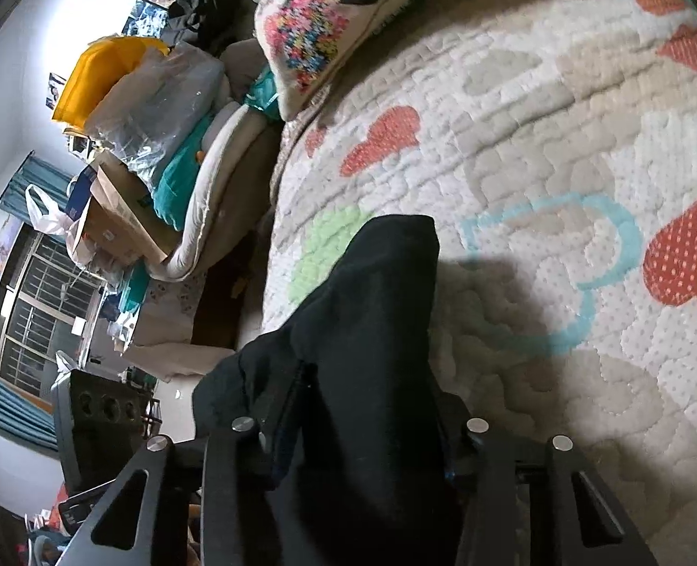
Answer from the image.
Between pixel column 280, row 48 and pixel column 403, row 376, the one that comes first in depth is pixel column 403, row 376.
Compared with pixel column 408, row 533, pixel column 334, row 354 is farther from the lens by 5.3 centimetres.
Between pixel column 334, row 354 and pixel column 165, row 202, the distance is 59.3 centimetres.
